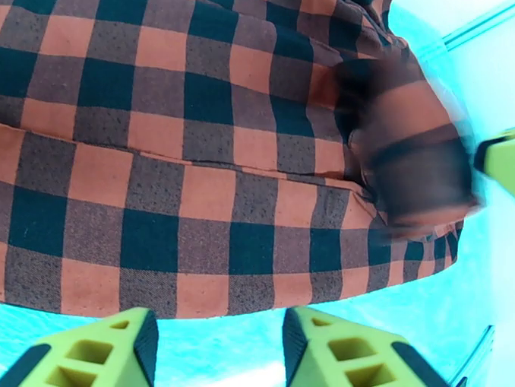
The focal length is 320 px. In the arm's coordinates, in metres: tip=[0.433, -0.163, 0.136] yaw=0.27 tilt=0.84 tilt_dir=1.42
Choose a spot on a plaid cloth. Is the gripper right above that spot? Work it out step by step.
Plaid cloth: at (184, 131)
Where the gripper would land: (149, 282)
Gap right in the picture ≈ 0.024 m
Gap up in the picture ≈ 0.109 m
Picture right, in the arm's axes = (cos(yaw), sin(yaw)) = (cos(0.27), sin(0.27)) = (0.964, 0.267)
Picture up, in the arm's axes = (-sin(yaw), cos(yaw)) = (-0.267, 0.964)
Move = gap right · picture right + gap up · picture up = 0.024 · (0.964, 0.267) + 0.109 · (-0.267, 0.964) = (-0.006, 0.111) m
New position = tip + move = (0.433, -0.163) + (-0.006, 0.111) = (0.427, -0.052) m
Distance to move = √((-0.006)² + 0.111²) = 0.111 m
Lined up (within 0.02 m)? 0.111 ≥ 0.02, so no
